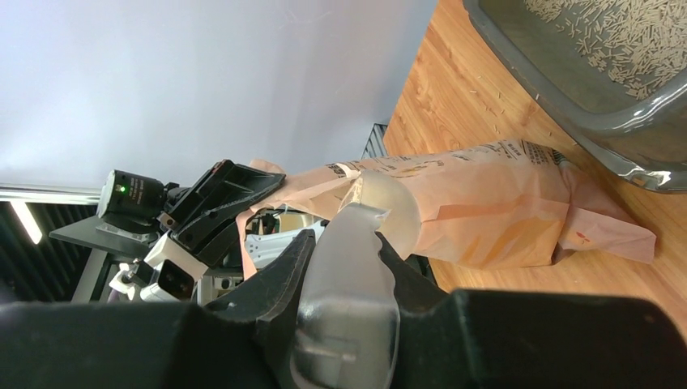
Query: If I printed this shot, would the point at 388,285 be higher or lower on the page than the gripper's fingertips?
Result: lower
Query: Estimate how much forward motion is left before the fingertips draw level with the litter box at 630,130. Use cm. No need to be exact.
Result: 6
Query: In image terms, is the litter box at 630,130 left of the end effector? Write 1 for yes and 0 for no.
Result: 0
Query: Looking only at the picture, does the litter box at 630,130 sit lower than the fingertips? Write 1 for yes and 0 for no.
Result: 0
